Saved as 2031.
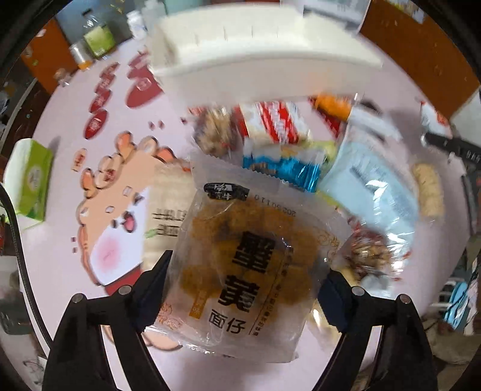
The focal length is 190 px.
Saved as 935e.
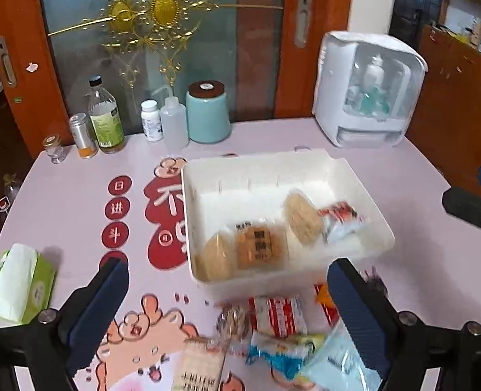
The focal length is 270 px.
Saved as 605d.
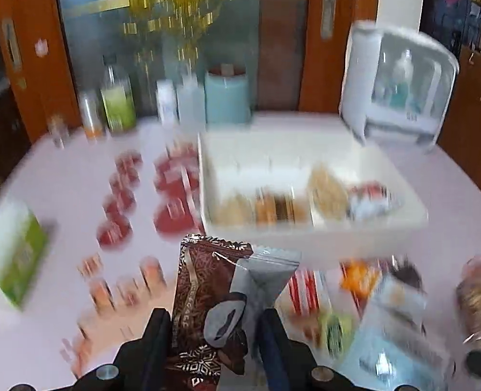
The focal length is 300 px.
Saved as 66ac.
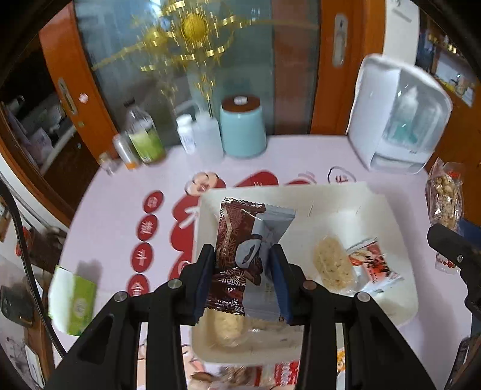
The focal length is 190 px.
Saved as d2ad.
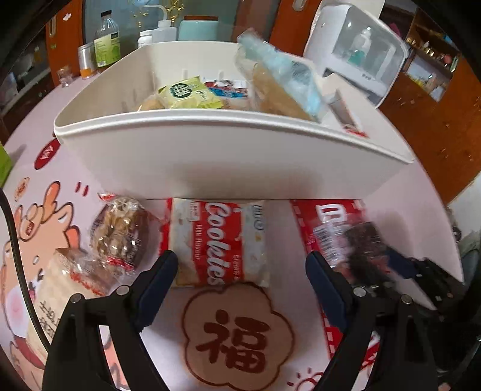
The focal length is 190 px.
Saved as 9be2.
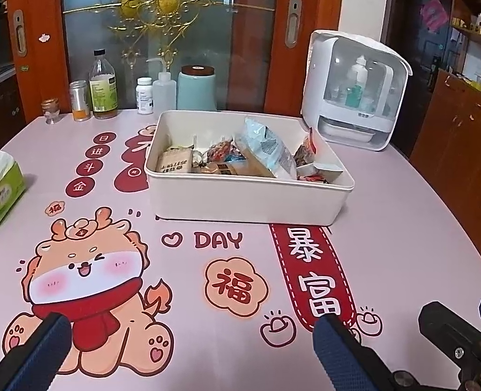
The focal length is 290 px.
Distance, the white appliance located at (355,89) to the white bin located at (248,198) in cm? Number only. 51.3
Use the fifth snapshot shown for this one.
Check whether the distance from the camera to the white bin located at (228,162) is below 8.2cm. no
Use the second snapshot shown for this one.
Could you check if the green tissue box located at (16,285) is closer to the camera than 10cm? no
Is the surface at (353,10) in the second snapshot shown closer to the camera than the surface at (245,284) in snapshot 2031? no
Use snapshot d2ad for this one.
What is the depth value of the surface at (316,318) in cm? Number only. 11.8
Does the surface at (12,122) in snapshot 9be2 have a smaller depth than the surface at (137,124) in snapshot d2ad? no
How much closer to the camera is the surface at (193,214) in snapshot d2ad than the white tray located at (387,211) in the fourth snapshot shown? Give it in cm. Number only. 10.7
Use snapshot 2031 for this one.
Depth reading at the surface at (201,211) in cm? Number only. 9.9
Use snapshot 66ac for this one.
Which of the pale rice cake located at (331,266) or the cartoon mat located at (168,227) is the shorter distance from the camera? pale rice cake
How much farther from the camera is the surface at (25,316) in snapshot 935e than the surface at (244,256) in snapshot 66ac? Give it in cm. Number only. 16.1
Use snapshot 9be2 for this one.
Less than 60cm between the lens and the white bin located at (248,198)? yes
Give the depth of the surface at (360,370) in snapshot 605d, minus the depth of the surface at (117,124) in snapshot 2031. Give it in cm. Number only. 3.8
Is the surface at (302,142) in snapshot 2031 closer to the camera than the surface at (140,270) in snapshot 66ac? yes
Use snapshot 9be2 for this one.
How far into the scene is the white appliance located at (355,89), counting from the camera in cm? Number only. 70.2
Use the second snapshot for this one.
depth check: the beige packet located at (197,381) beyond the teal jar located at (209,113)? no
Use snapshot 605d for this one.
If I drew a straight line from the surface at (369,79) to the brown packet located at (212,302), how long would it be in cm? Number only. 64.9
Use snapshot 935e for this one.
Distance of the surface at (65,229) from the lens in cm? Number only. 46.0
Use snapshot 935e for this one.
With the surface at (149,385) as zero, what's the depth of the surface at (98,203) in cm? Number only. 22.6
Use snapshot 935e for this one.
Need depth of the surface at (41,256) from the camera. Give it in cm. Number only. 34.7
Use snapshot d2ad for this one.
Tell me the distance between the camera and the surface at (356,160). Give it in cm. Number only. 11.9
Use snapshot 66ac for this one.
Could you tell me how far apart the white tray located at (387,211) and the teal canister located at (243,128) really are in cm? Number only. 33.5
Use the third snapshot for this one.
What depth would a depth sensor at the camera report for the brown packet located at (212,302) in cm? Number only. 10.8
